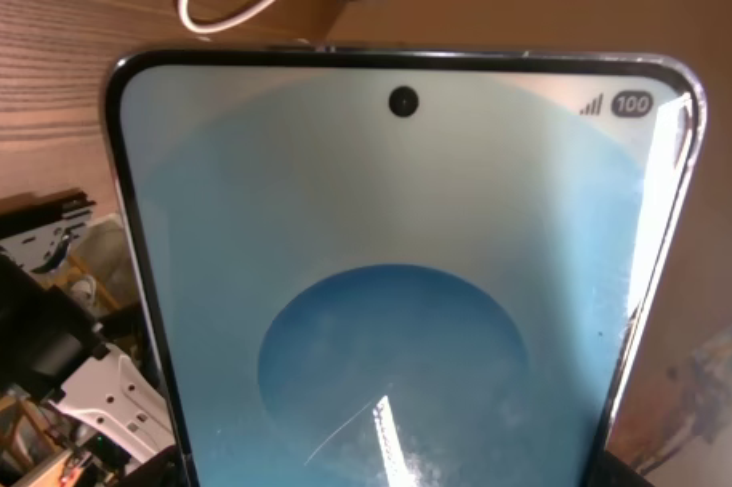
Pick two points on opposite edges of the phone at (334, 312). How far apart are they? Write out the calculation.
Real span ≈ 6.9 cm
Opposite edges: (148, 312), (646, 312)
Span in pixels = 646 - 148 = 498 px
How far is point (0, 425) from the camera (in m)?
2.103
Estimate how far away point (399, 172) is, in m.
0.062
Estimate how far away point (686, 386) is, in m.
2.377
